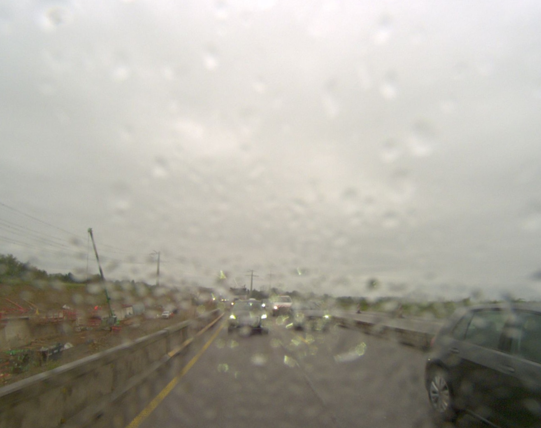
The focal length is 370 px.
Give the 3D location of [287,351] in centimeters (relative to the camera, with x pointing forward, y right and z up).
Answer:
(1110, 54, -419)

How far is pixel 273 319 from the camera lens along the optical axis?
27.8 metres

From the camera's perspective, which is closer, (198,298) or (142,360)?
(142,360)

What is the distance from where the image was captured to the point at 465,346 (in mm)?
4716

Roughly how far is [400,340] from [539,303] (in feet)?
76.2

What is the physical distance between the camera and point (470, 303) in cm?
3655

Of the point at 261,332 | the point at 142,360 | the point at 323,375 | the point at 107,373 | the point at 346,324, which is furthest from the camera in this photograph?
the point at 346,324

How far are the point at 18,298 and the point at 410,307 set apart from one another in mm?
61595

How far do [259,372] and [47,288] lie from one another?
82.3 m

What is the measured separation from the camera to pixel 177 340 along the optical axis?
9.99 metres

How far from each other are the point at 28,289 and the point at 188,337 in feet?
232

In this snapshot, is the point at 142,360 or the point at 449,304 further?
the point at 449,304

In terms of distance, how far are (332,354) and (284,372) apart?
2.92m

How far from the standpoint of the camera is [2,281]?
62916 mm

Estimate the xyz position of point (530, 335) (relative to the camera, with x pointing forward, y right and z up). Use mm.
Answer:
(3356, 2337, -1090)

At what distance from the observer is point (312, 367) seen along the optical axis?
847 centimetres

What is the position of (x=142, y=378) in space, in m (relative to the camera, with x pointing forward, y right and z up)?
(6.28, -2.35, -2.95)

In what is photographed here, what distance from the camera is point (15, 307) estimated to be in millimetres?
55040

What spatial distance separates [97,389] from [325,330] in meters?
14.6

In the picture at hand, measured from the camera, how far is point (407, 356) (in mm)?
10221

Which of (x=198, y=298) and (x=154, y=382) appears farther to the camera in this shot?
(x=198, y=298)

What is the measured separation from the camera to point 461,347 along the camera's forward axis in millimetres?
4762

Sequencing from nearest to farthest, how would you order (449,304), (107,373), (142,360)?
(107,373) → (142,360) → (449,304)
